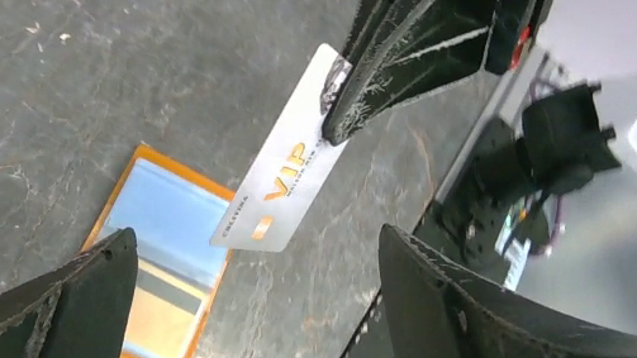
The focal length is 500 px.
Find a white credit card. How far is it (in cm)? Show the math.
Pixel: (294, 162)
Edge pixels: (244, 249), (349, 66)
Span in pixels = √((349 - 244)² + (249 - 66)²) = 211 px
Physical span ≈ 8.4 cm
Distance = focal length × physical span / span in pixels = 500 × 8.4 / 211 = 19.9 cm
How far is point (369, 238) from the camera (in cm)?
47.1
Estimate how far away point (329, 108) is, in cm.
19.7
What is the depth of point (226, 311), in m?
0.385
